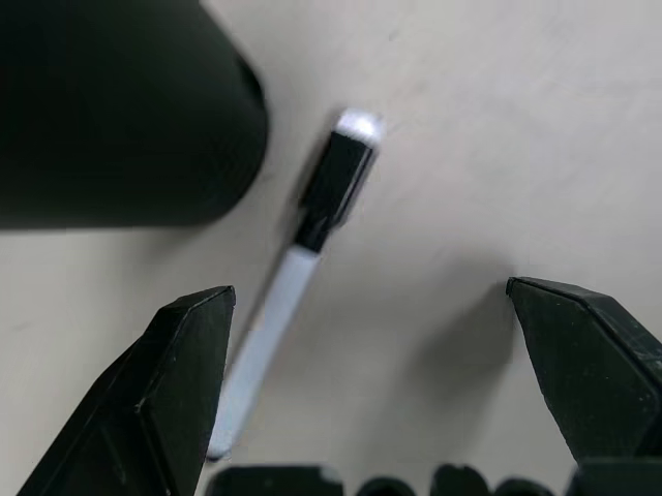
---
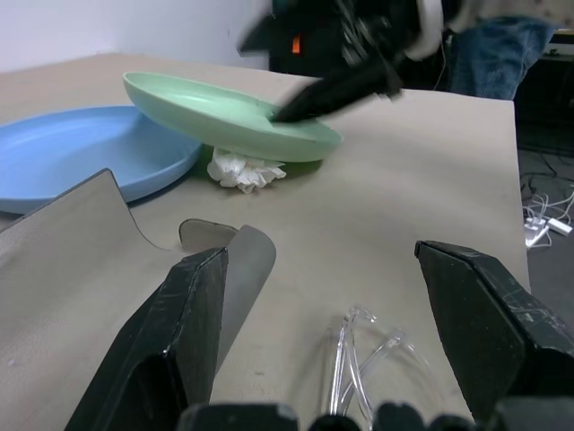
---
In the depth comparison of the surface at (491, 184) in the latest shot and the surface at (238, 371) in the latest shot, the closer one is the surface at (238, 371) in the latest shot.
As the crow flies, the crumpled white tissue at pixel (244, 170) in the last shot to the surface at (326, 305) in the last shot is 13 centimeters.
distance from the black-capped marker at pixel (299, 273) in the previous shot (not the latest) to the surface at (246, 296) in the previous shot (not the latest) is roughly 2 centimeters
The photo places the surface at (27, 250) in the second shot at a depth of 15 centimeters.
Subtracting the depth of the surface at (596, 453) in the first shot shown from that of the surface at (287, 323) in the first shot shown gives 5 centimeters.
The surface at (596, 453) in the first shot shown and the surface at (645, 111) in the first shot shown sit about 8 centimeters from each other.
